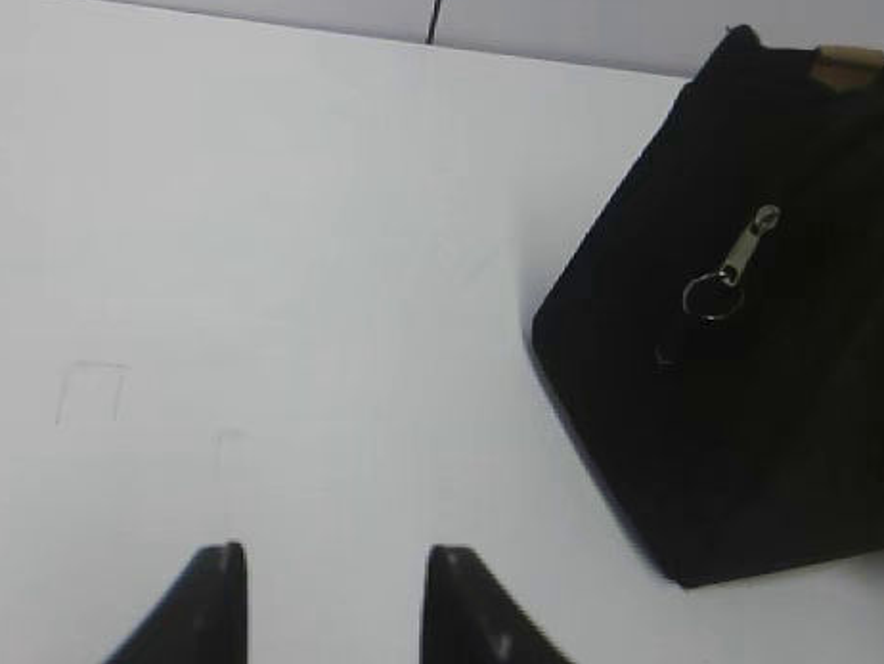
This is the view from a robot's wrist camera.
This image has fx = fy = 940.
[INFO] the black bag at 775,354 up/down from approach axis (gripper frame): 4.7 cm down
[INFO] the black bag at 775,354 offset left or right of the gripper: 16.4 cm right
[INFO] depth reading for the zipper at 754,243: 35.4 cm
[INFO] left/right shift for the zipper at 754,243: 15.8 cm right
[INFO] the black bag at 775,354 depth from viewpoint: 34.8 cm
